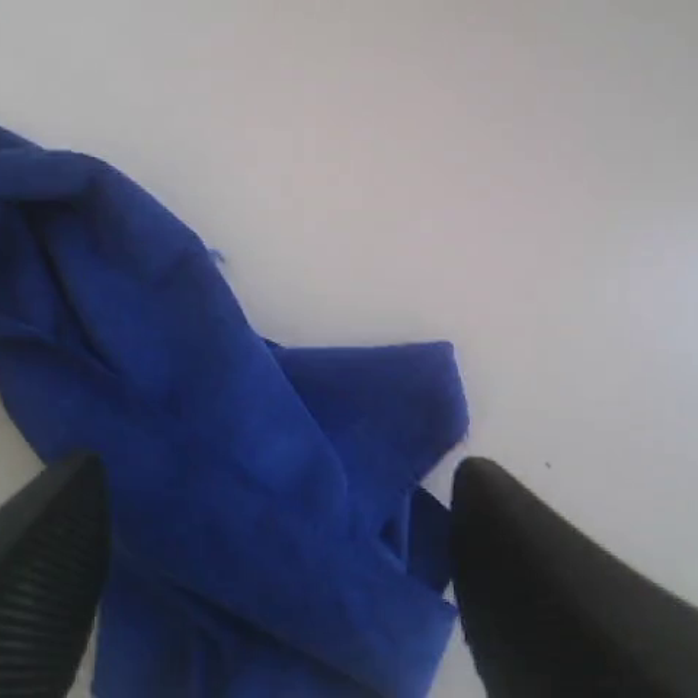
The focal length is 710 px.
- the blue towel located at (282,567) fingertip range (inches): 7.0
